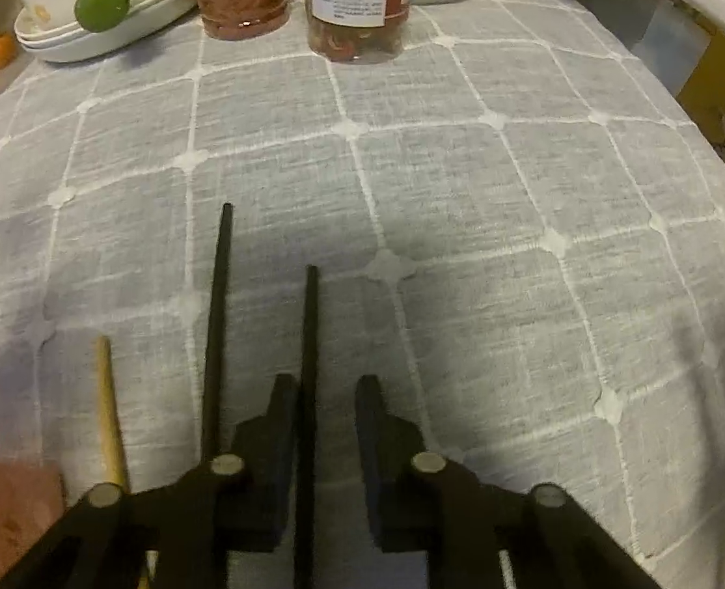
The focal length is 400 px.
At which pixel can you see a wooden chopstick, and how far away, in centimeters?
(108, 400), 11.7 centimeters

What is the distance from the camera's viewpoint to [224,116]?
0.172 meters

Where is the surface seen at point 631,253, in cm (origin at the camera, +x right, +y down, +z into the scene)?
(12.4, -1.8, 15.2)

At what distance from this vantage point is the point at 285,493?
7.9 centimetres

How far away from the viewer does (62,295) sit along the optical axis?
0.132 meters

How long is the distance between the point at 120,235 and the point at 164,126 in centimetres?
6.5

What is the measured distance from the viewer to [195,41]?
20.1cm

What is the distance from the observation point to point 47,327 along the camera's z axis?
126 mm

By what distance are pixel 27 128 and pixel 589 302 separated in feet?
1.058

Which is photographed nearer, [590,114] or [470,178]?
[470,178]

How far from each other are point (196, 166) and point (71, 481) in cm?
14.1

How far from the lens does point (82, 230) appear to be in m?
0.144

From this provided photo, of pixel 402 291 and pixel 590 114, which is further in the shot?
pixel 590 114

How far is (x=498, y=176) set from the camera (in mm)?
164

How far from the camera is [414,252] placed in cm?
14.7

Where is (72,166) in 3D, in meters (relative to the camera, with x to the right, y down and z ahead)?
(-0.147, -0.066, 0.158)

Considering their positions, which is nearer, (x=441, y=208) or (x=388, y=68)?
(x=441, y=208)

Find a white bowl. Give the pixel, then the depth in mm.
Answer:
(56,0), 137 mm

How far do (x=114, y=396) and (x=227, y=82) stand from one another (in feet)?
0.539
